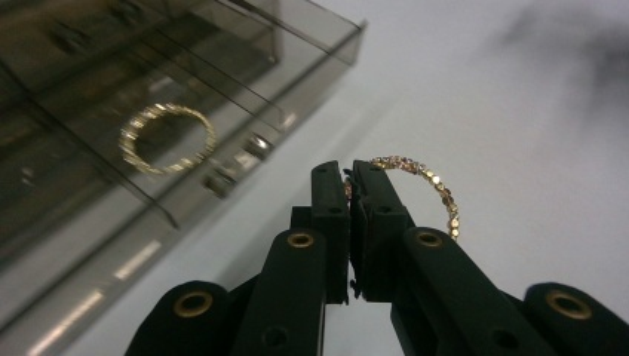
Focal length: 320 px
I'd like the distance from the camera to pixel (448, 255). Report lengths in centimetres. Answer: It's roughly 6.7 cm from the lens.
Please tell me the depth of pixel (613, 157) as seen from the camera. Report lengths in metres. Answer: Roughly 0.220 m.
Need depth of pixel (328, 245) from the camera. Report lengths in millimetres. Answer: 77 mm from the camera.
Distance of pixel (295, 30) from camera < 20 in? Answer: yes
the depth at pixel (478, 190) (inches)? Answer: Its depth is about 7.9 in.
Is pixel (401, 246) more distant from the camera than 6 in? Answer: no
